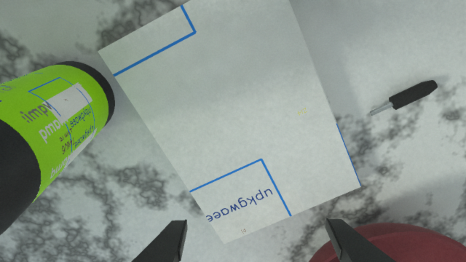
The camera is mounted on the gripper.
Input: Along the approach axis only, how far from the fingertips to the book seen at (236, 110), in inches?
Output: I'd say 4.3 in.
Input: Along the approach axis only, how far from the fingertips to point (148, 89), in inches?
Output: I'd say 4.2 in.
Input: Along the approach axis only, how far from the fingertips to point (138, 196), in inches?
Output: I'd say 4.9 in.
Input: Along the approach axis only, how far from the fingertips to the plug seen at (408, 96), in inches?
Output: I'd say 4.7 in.
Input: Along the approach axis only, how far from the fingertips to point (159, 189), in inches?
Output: I'd say 4.9 in.
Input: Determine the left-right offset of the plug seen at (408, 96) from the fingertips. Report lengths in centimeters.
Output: Approximately 12.0 cm right.
